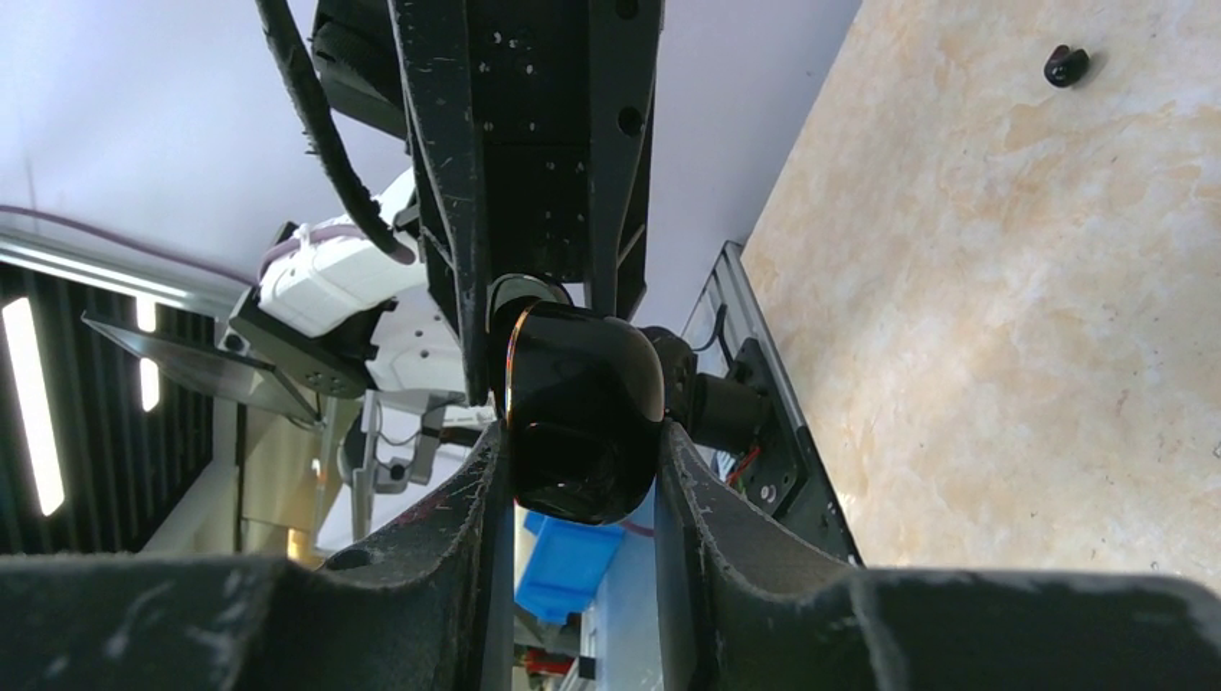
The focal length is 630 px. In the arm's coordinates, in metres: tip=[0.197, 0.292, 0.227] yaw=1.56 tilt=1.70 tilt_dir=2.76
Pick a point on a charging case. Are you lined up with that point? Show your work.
Charging case: pixel (578, 418)
Where the gripper would land if lowered vertically: right of the picture
Gap right in the picture ≈ 0.015 m (measured in the arm's xy plane; from this camera angle, the point appears left of the landing spot)
Gap up in the picture ≈ -0.019 m
Picture right, in the arm's axes = (cos(yaw), sin(yaw)) = (cos(1.56), sin(1.56)) = (0.011, 1.000)
Picture up, in the arm's axes = (-sin(yaw), cos(yaw)) = (-1.000, 0.011)
Move = gap right · picture right + gap up · picture up = 0.015 · (0.011, 1.000) + (-0.019) · (-1.000, 0.011) = (0.019, 0.015) m
New position = tip + move = (0.197, 0.292) + (0.019, 0.015) = (0.216, 0.307) m
Distance to move = √(0.019² + 0.015²) = 0.024 m
Lined up (within 0.02 m)? 0.024 ≥ 0.02, so no
